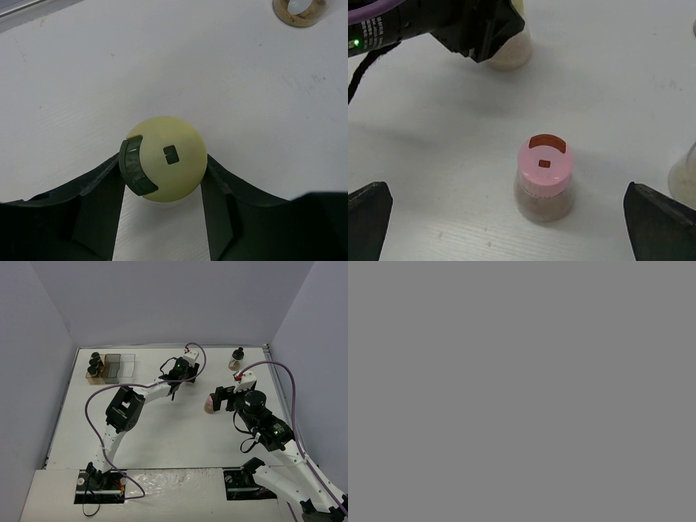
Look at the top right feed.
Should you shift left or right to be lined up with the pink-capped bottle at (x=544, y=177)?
right
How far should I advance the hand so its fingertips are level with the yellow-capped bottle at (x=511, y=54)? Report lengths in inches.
11.2 in
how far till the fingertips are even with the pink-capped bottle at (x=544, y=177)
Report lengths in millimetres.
101 mm
